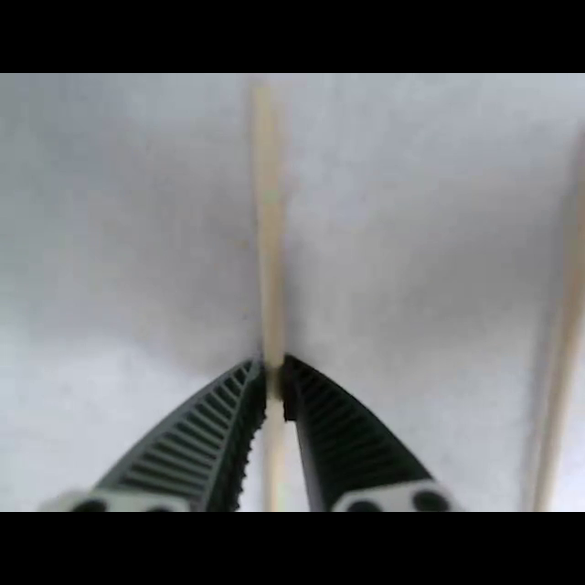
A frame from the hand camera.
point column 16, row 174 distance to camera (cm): 11.1
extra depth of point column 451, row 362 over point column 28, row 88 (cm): 3.8
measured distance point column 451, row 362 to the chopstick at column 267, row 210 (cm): 8.1
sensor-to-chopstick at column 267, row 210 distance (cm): 12.3
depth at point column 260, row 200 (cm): 12.1
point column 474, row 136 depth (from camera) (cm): 11.6
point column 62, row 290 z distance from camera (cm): 12.3
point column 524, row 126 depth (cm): 11.5
